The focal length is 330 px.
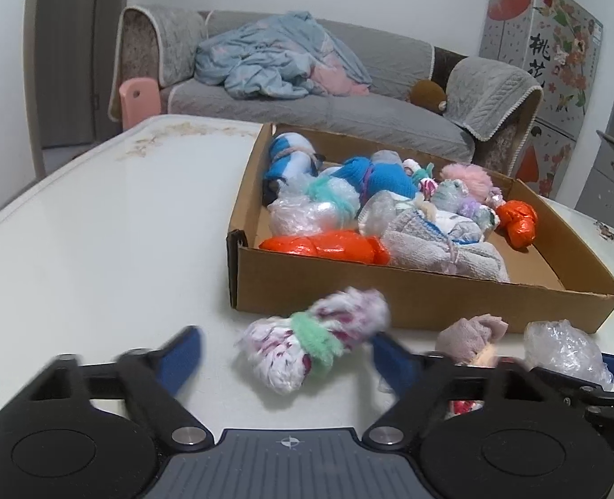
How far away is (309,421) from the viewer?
143 millimetres

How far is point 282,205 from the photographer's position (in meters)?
0.21

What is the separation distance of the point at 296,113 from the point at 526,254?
3.171ft

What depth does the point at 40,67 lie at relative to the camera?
1.27 m

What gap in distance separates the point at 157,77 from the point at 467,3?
1640mm

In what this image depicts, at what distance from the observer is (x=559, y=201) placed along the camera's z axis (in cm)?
140.0

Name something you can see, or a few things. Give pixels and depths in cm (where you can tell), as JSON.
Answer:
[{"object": "pink chair", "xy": [139, 95], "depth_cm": 89.9}, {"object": "white table", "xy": [90, 234], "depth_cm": 22.5}, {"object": "cardboard tray", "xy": [379, 287], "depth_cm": 17.7}, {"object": "green tie", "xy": [312, 337]}]

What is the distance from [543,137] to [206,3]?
1.84 meters

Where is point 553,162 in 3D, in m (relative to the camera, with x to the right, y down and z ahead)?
(1.260, -0.448, 1.322)

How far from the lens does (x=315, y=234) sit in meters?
0.20

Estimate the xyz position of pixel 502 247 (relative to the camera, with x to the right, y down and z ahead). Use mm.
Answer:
(204, -4, 306)

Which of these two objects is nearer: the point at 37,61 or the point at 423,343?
the point at 423,343

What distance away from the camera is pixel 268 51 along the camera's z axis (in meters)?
1.16

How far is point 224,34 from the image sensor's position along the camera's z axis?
126.4 cm

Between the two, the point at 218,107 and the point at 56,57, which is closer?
the point at 218,107

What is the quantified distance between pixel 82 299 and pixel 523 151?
5.613 feet

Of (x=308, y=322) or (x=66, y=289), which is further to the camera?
(x=66, y=289)

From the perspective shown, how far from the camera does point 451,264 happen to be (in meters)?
0.19
